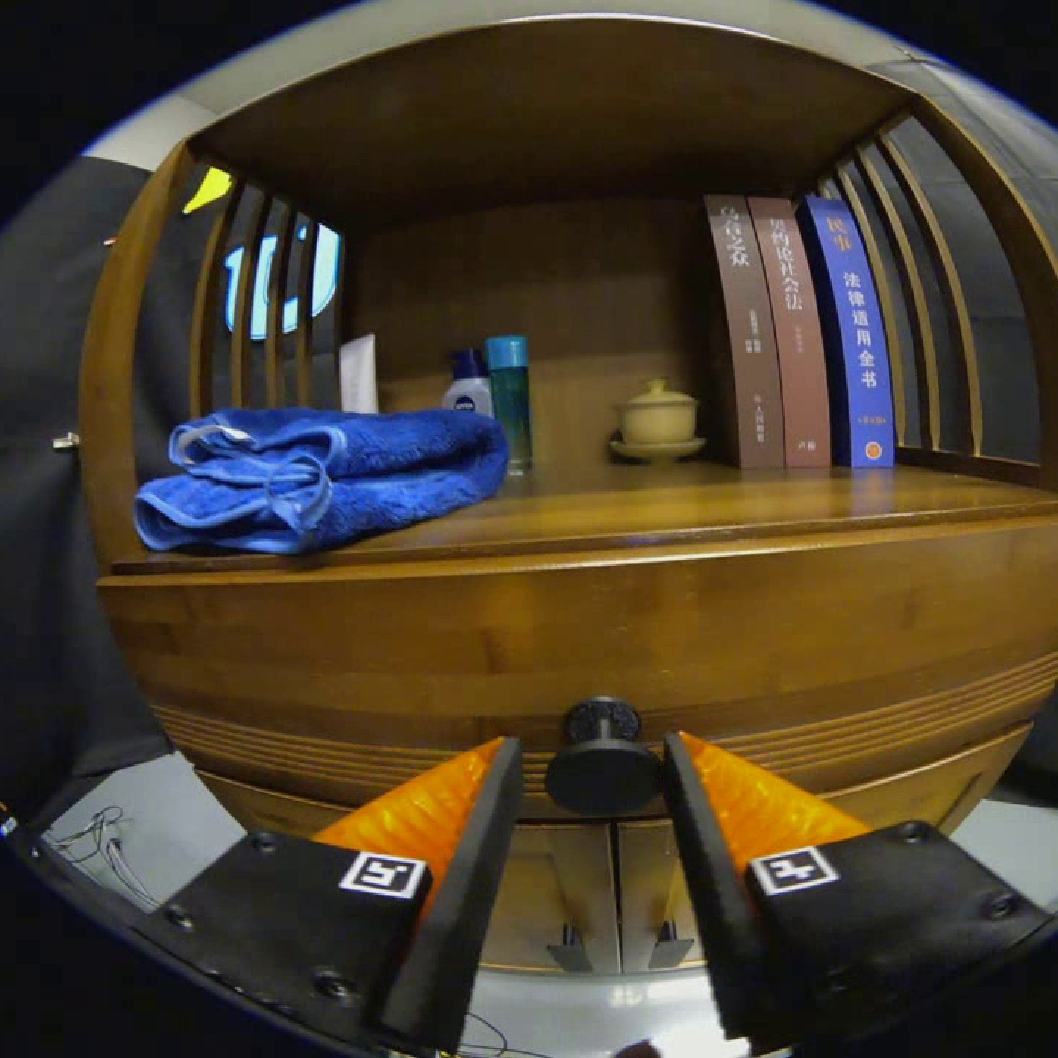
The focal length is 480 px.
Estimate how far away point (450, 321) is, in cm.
46.8
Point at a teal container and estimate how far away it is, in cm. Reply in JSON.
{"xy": [504, 350], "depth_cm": 40.3}
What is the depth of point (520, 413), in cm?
44.5
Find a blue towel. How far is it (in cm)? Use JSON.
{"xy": [309, 479], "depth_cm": 17.1}
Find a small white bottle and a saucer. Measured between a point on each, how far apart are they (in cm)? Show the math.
Small white bottle: pixel (466, 394), depth ≈ 44.1 cm
Saucer: pixel (661, 453), depth ≈ 40.8 cm
Gap across the image ≈ 20.0 cm
Depth gap = 44.1 - 40.8 = 3.3 cm
Distance = √(gap across the image² + depth gap²) = √(20.0² + 3.3²) = 20.3 cm
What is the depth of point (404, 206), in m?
0.38
